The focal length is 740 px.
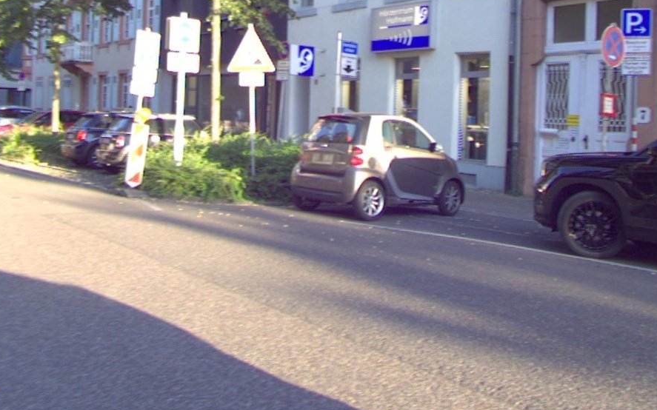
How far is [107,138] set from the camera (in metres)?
16.7

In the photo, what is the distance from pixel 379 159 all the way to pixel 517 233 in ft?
7.33

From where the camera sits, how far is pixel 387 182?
36.1 ft

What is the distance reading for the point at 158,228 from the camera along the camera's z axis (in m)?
8.74

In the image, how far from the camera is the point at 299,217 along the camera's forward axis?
1044 centimetres

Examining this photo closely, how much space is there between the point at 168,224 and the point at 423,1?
1030cm

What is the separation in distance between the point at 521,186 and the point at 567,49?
281 centimetres

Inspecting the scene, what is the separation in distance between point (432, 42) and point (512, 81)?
2.35m

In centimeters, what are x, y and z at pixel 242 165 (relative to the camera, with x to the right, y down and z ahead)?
(-163, -73, 1380)

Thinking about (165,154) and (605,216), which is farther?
(165,154)

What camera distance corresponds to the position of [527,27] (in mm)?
15141

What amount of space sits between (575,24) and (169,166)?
914 cm

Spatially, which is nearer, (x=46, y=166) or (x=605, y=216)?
(x=605, y=216)

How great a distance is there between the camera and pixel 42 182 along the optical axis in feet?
46.6

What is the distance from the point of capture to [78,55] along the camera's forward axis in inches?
1331

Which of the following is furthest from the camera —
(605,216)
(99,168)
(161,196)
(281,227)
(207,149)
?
(99,168)

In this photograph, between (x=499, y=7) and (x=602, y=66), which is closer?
(x=602, y=66)

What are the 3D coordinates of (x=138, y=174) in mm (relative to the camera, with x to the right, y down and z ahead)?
(-3428, -528, 13024)

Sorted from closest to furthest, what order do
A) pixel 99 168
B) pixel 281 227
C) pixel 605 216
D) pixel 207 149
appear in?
pixel 605 216
pixel 281 227
pixel 207 149
pixel 99 168

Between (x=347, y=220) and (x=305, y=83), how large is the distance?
40.4 ft

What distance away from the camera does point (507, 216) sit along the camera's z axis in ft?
39.4

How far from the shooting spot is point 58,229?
827 centimetres

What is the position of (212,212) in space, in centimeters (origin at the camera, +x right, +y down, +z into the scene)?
(-169, 9, 1064)
